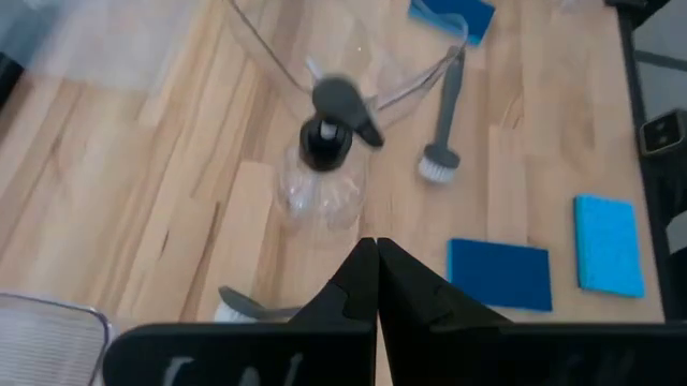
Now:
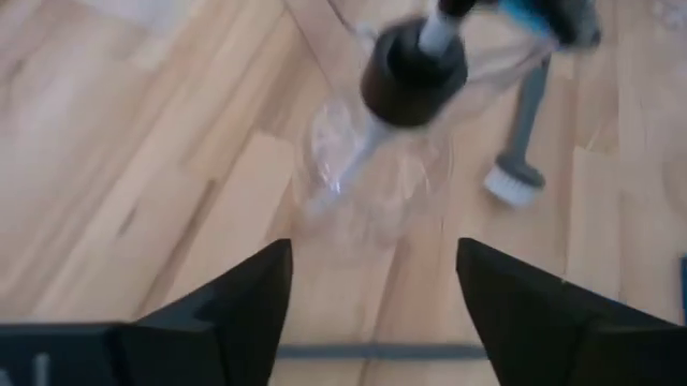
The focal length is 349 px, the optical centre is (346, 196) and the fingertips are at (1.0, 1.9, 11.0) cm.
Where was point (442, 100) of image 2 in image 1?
[343, 154]
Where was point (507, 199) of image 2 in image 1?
[434, 179]
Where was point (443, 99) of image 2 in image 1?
[344, 154]
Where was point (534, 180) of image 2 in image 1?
[451, 163]
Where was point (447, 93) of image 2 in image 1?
[344, 152]
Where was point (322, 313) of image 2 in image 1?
[312, 278]
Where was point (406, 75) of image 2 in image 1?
[317, 150]
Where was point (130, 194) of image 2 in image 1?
[162, 223]
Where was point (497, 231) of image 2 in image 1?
[432, 202]
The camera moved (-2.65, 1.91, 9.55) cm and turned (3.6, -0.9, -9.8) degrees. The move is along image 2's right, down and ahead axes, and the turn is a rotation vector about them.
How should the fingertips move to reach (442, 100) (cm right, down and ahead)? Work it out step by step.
Same point in image 1: (343, 154)
Lens distortion: small
With the camera's turn undone = (343, 154) rotated by (-3.6, 0.9, 9.8) degrees = (354, 177)
Parallax in x = 354 − 442 = -88 px
Pixels from centre = 354 − 346 = 8 px
Depth = (focal length × move right − pixels from centre × move ahead) / parallax = (349 × (-2.65) − 8 × 9.55) / (-88) = (-924.85 − 76.4) / (-88) = -1001.25 / (-88) = 11.4 cm
Right of the camera = (x − centre x) × depth / focal length = (442 − 346) × 11.4 / 349 = 3.1 cm
Down from the camera = (y − centre y) × depth / focal length = (100 − 196) × 11.4 / 349 = -3.1 cm
Offset = (right, down, depth) − fingertips = (3.1, -3.1, 11.4) − (1.0, 1.9, 11.0) = (2.1, -5.0, 0.4) cm
If I closed now, would that point be between the fingertips? no
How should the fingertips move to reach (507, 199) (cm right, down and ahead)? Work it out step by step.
Same point in image 1: (434, 179)
Lens distortion: small
With the camera's turn undone = (434, 179) rotated by (-3.6, 0.9, 9.8) degrees = (440, 217)
Parallax in x = 440 − 507 = -67 px
Pixels from centre = 440 − 346 = 94 px
Depth = (focal length × move right − pixels from centre × move ahead) / parallax = (349 × (-2.65) − 94 × 9.55) / (-67) = (-924.85 − 897.7) / (-67) = -1822.55 / (-67) = 27.2 cm
Right of the camera = (x − centre x) × depth / focal length = (507 − 346) × 27.2 / 349 = 12.5 cm
Down from the camera = (y − centre y) × depth / focal length = (199 − 196) × 27.2 / 349 = 0.2 cm
Offset = (right, down, depth) − fingertips = (12.5, 0.2, 27.2) − (1.0, 1.9, 11.0) = (11.5, -1.7, 16.2) cm
If I closed now, would that point be between the fingertips? no
